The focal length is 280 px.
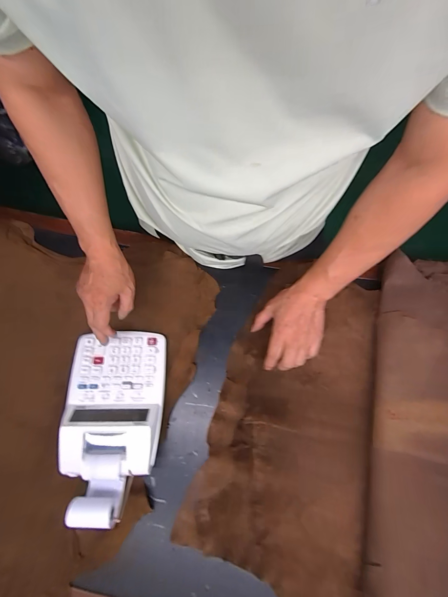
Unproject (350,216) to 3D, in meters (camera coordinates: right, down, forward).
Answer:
(0.163, -0.107, 0.365)

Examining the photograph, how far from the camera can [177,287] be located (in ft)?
1.805

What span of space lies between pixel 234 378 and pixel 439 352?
34.0 cm

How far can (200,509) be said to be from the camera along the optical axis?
0.454m

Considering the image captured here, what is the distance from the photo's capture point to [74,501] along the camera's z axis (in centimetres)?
40.1

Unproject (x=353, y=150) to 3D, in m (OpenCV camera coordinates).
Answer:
(0.113, -0.129, 0.246)

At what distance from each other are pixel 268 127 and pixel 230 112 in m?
0.032

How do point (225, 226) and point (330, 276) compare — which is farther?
point (330, 276)

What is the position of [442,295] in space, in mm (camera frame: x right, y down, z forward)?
(381, -5, 490)

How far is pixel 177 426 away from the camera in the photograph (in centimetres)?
49.1

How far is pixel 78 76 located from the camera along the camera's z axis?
209mm

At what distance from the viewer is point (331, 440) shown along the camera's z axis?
45.9 cm

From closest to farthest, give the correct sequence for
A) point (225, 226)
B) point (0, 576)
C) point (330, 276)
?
1. point (225, 226)
2. point (330, 276)
3. point (0, 576)

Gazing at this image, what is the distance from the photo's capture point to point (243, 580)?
0.428 metres

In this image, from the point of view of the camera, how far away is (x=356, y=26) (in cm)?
15.6

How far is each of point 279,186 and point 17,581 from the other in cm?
68.1

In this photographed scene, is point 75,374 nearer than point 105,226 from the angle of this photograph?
No

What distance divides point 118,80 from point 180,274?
0.378m

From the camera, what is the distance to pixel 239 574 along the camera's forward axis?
0.430 m

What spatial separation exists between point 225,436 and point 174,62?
49.0 centimetres

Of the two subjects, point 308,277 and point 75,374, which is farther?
point 75,374

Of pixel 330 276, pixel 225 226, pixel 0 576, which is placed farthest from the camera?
pixel 0 576

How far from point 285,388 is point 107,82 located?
1.546ft
